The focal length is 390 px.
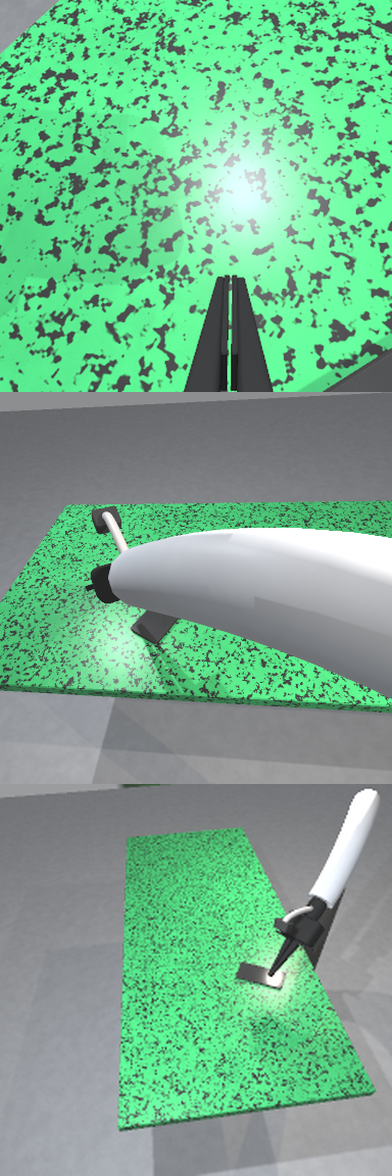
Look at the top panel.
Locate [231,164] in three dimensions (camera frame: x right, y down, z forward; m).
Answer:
(0.025, -0.023, 0.277)

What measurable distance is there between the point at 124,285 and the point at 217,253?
6.1 centimetres

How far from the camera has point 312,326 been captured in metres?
0.220

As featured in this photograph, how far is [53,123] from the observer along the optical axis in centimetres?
32.2

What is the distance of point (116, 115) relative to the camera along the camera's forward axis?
12.40 inches

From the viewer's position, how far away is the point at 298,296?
229 millimetres

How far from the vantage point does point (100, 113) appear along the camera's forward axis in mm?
318

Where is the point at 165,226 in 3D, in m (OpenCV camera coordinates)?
(-0.020, 0.020, 0.265)

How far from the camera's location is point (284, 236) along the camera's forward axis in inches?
9.71

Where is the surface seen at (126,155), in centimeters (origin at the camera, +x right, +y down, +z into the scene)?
(-5.0, -3.0, 29.6)

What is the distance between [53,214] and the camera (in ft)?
0.934

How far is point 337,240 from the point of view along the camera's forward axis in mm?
239

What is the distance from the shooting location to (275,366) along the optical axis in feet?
0.706
